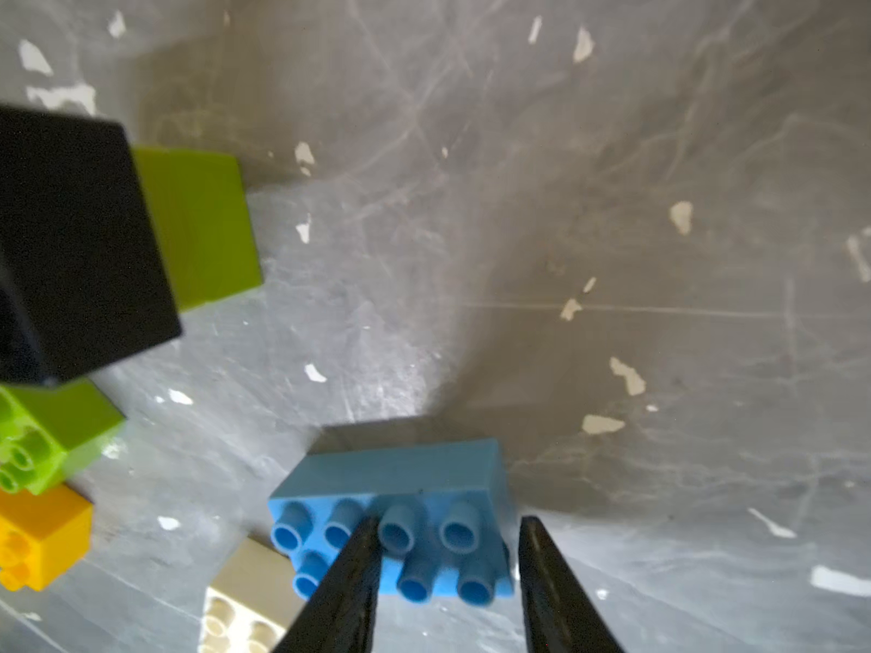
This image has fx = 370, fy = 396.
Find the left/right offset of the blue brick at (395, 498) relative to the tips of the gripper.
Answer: 1.2 centimetres to the left
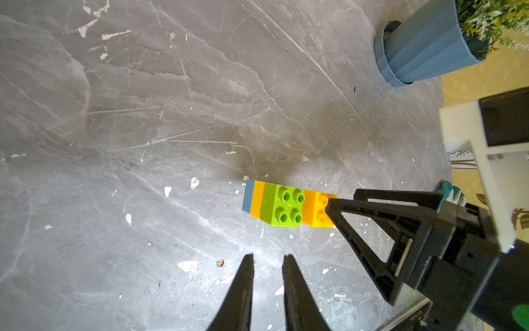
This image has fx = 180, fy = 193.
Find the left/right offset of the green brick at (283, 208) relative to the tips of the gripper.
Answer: 1.7 centimetres to the right
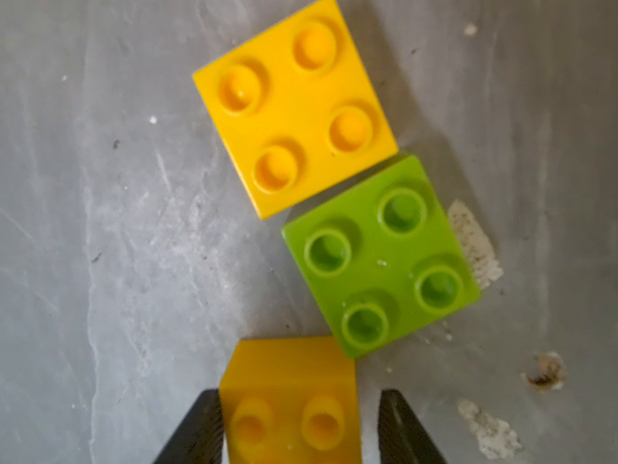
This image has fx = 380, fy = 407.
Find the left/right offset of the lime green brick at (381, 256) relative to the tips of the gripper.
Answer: 1.7 centimetres to the right
